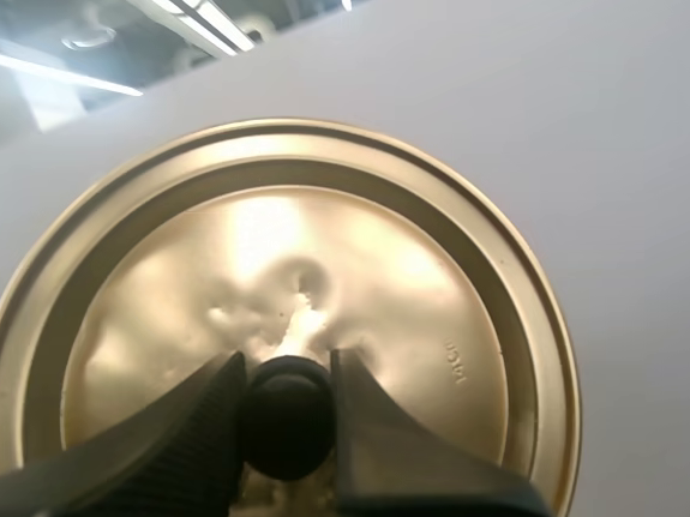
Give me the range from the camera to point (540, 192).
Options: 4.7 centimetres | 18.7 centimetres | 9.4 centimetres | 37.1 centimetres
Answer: 37.1 centimetres
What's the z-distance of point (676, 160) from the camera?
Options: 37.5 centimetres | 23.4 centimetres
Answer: 37.5 centimetres
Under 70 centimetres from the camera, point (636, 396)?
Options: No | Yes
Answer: Yes
